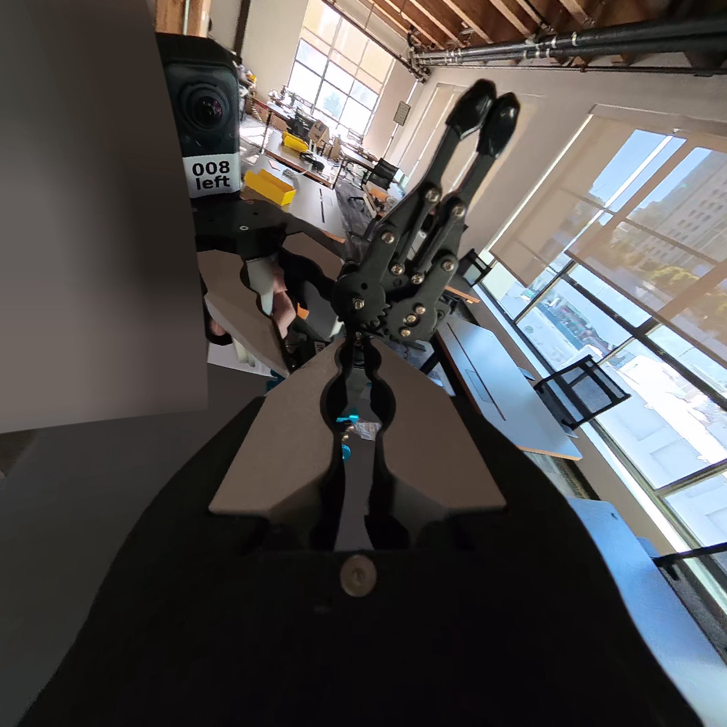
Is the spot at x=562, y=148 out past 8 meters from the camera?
no
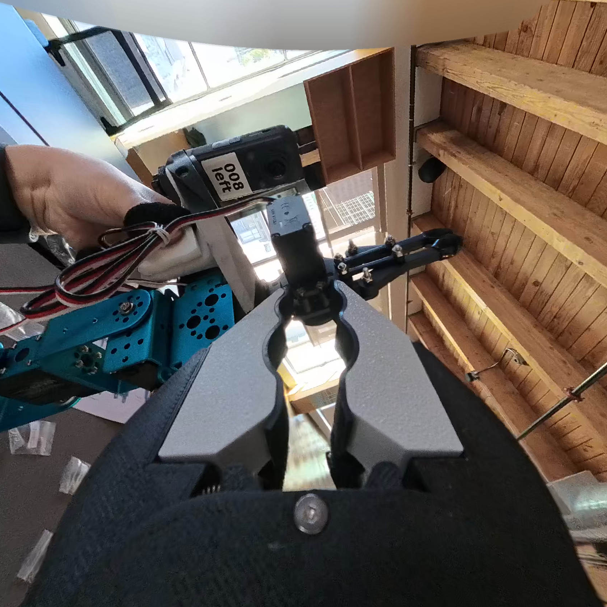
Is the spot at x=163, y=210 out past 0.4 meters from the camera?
no
